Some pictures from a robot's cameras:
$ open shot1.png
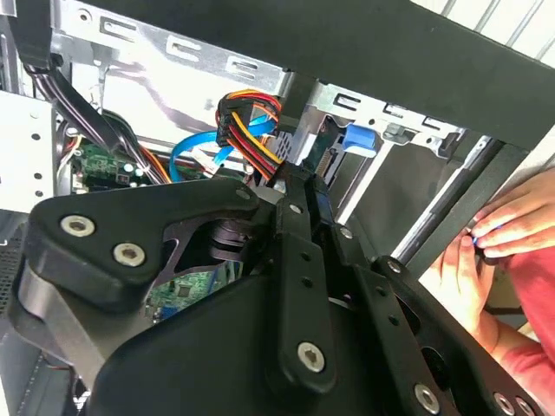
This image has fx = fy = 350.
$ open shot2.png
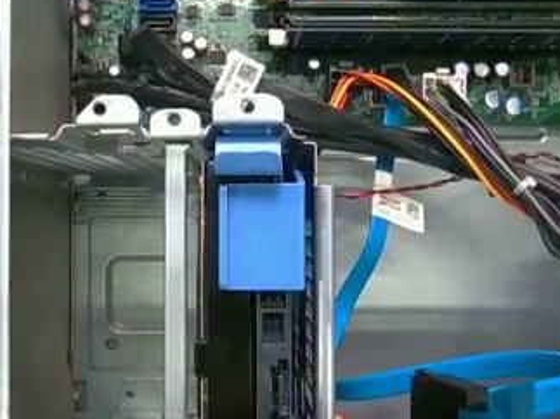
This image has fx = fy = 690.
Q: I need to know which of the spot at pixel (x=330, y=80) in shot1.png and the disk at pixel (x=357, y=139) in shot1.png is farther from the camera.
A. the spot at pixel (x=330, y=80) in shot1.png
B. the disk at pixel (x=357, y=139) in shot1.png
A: B
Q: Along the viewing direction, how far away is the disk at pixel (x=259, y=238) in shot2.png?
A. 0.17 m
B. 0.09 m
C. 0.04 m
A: A
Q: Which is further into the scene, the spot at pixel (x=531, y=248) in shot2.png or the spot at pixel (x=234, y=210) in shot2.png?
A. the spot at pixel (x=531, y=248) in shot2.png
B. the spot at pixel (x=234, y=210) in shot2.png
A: A
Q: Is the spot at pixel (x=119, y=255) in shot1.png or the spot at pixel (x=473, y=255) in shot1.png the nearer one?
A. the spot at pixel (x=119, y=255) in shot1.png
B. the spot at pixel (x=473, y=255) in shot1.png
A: A
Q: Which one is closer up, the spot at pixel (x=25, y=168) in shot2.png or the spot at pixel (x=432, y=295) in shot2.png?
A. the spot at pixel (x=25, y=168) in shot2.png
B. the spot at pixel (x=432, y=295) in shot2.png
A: A
